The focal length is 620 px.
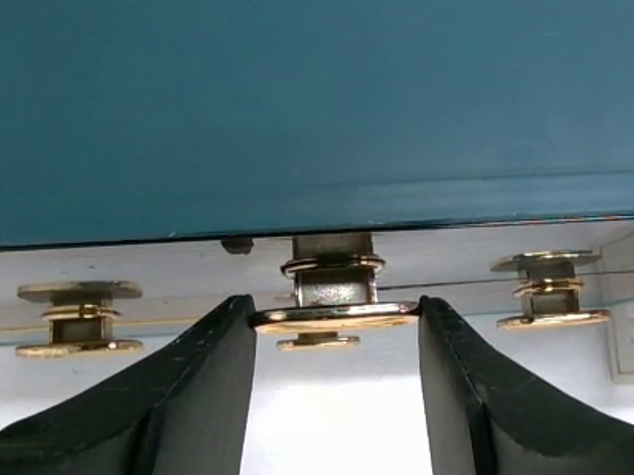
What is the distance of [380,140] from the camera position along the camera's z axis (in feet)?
0.38

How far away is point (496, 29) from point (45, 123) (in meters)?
0.09

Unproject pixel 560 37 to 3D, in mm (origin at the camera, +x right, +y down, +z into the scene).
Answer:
(48, -40, 120)

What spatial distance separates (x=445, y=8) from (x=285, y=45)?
0.107 ft

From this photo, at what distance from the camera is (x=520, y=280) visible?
0.20 metres

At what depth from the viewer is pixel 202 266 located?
136mm

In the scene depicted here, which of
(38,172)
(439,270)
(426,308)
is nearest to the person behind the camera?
(38,172)

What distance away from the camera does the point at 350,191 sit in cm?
11.2

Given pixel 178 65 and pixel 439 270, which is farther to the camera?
pixel 439 270

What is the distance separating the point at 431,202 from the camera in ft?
0.37

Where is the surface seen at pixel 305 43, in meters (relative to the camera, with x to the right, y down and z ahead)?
(-0.002, -0.037, 0.119)

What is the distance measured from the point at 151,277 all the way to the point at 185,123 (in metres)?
0.05

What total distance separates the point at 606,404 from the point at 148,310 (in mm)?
255

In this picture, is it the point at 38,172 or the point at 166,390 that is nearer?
the point at 166,390

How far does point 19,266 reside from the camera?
0.405ft

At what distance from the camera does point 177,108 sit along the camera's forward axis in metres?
0.12

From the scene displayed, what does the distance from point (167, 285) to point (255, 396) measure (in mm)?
182

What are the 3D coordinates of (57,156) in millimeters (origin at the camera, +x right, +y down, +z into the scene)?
(-45, -14, 112)

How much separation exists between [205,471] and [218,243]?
39 millimetres

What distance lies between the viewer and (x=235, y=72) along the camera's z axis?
0.12 meters

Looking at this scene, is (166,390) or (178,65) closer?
(166,390)

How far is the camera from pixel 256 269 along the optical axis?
0.473 feet

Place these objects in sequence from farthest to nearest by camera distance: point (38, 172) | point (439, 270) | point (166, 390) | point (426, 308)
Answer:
point (439, 270) > point (426, 308) > point (38, 172) > point (166, 390)
